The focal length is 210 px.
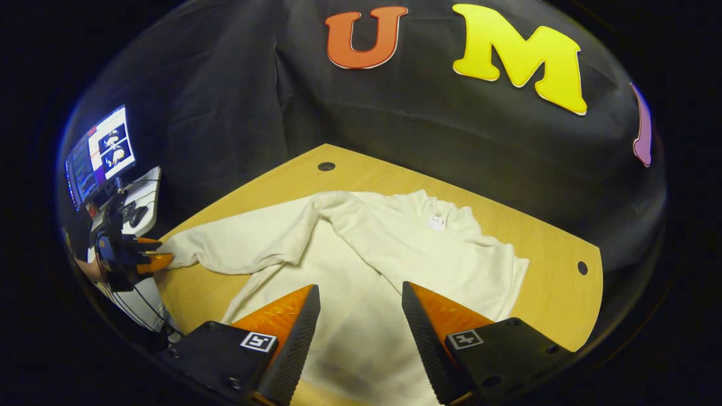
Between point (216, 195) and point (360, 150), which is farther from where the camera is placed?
point (216, 195)

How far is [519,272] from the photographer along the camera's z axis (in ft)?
0.963

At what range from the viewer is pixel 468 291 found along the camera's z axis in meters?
0.279

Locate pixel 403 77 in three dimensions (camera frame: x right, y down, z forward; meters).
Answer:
(0.118, -0.399, 0.463)

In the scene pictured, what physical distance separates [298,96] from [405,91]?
48.3 centimetres

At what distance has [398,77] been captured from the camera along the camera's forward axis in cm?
47.2

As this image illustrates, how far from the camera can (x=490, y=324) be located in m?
0.066

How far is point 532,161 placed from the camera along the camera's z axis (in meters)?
0.383

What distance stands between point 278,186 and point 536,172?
0.728 meters

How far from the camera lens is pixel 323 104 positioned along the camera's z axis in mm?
688

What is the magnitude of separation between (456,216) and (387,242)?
194 millimetres

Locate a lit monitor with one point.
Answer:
[100,151]

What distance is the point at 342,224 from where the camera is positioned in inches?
16.36

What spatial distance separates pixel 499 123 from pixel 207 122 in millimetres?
985

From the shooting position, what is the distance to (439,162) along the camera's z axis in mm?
572

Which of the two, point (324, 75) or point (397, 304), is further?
point (324, 75)

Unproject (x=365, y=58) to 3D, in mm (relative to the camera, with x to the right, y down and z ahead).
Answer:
(14, -504, 482)
